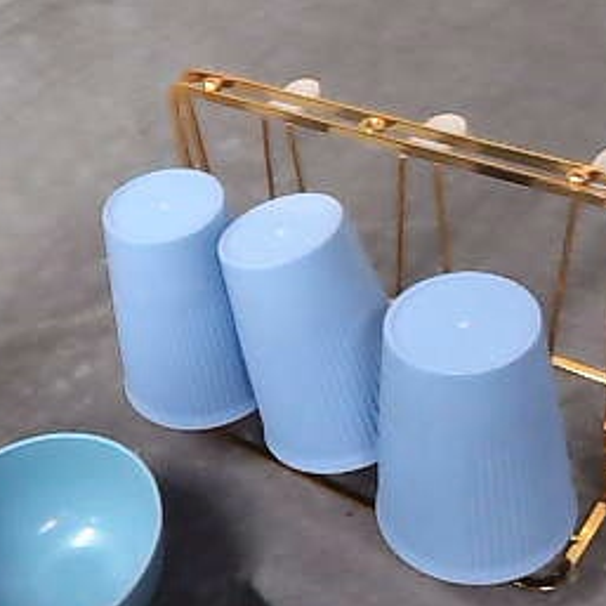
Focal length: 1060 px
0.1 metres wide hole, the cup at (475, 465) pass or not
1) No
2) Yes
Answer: 2
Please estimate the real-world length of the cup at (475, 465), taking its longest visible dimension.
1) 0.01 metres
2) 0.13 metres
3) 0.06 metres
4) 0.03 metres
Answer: 2
